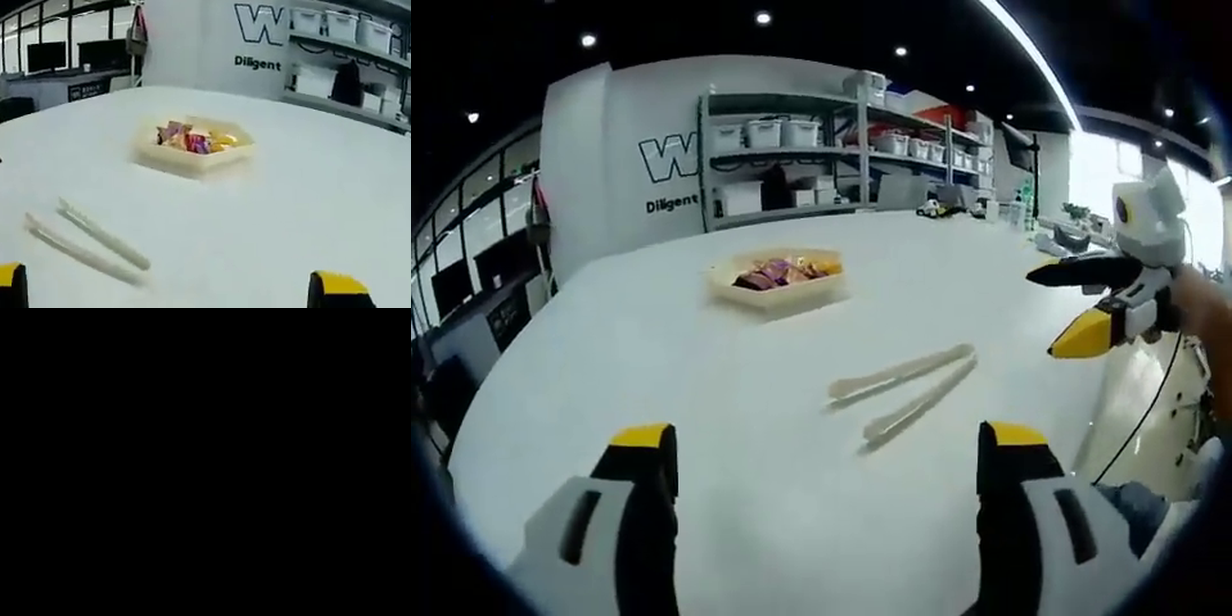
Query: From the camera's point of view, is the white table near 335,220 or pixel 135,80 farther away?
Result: I'd go with pixel 135,80.
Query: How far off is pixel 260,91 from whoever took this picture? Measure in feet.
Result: Estimated at 9 feet.
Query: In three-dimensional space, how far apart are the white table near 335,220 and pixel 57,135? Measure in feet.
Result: Roughly 2 feet.
